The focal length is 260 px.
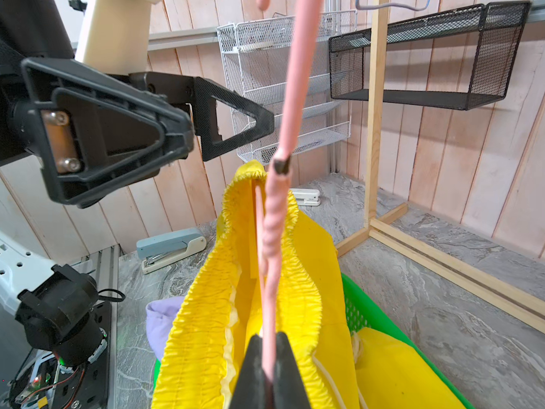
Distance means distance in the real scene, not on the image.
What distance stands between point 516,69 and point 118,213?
896 mm

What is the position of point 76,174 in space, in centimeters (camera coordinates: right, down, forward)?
(-10.3, -1.5, 13.4)

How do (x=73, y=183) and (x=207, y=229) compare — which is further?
(x=207, y=229)

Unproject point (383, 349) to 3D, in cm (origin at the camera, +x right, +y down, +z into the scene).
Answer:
(10.7, 13.1, 25.1)

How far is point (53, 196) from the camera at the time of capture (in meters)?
0.13

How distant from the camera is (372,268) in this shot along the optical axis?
50.7 centimetres

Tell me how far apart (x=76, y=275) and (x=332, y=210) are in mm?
562

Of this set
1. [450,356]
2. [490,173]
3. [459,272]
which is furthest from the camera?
[490,173]

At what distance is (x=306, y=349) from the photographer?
88 mm

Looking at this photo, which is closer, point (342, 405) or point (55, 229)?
point (342, 405)

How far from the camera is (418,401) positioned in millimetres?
214

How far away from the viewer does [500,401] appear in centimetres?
30.8

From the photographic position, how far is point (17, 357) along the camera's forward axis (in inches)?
17.38

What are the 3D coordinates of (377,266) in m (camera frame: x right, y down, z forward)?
(0.207, 0.114, 0.510)

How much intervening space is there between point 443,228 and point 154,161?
0.63 m

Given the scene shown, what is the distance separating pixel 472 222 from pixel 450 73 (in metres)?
0.31

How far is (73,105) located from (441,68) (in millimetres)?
668

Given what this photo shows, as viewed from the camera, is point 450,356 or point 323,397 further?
point 450,356

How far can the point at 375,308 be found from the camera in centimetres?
32.0

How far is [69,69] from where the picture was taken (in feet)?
0.40

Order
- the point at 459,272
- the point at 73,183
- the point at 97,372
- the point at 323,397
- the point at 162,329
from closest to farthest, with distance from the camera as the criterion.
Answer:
the point at 323,397 → the point at 73,183 → the point at 162,329 → the point at 97,372 → the point at 459,272

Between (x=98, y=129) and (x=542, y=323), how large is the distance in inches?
21.95

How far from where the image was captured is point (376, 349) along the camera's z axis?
25.4 cm
